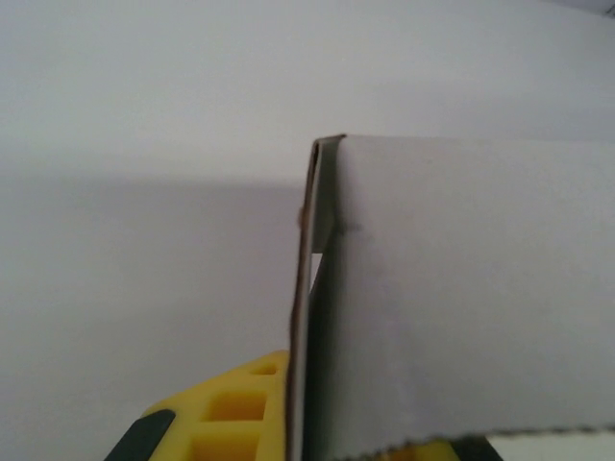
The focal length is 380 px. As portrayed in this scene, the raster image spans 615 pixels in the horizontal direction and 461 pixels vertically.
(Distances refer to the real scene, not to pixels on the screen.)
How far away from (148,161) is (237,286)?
9.4 cm

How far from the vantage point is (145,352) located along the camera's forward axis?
0.574 feet

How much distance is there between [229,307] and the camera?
0.647ft

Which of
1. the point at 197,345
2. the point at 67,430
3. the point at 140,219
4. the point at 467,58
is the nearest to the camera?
the point at 67,430

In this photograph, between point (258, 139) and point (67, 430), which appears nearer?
point (67, 430)

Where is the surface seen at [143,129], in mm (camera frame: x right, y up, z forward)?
(-101, 64, 235)

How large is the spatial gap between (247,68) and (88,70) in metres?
0.110

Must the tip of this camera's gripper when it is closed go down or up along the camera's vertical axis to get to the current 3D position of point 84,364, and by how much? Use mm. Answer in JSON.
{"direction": "down", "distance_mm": 25}

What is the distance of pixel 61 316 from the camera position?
171 mm

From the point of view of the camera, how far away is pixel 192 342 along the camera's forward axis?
0.601 feet

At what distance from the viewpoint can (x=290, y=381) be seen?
73 mm

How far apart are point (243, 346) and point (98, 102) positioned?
0.578 ft

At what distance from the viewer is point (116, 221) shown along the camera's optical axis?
0.660 ft

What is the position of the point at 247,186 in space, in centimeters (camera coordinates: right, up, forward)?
(-3.6, 2.8, 23.8)

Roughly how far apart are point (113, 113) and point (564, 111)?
45.8 centimetres

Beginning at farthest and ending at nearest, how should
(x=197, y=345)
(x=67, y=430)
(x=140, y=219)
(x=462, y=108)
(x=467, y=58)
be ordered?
1. (x=467, y=58)
2. (x=462, y=108)
3. (x=140, y=219)
4. (x=197, y=345)
5. (x=67, y=430)

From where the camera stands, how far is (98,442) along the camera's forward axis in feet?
0.503

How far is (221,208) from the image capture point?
0.737ft

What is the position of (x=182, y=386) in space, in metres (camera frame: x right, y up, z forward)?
(-0.056, -0.072, 0.172)

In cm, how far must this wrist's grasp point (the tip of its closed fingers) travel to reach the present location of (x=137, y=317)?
12.1

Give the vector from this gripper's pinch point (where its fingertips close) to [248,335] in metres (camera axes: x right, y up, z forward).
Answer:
(-0.031, -0.019, 0.100)

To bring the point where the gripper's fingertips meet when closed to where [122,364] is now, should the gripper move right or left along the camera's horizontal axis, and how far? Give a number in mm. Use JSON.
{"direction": "left", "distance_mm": 84}

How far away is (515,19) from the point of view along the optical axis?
0.511 m

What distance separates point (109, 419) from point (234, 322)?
68 millimetres

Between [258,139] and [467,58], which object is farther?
[467,58]

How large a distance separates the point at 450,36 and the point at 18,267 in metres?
0.457

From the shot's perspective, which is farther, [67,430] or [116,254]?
[116,254]
